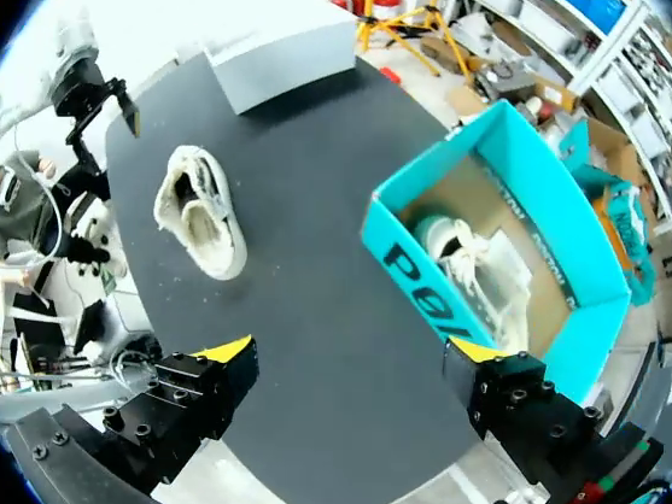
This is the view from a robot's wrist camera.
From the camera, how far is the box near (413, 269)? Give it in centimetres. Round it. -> Roughly 27 centimetres.
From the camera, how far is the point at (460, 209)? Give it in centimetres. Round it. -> Roughly 39 centimetres.
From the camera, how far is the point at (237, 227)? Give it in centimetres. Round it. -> Roughly 38 centimetres.
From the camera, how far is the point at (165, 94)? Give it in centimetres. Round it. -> Roughly 49 centimetres.
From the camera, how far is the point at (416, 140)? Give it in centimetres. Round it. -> Roughly 43 centimetres.
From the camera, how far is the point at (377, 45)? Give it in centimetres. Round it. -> Roughly 152 centimetres.
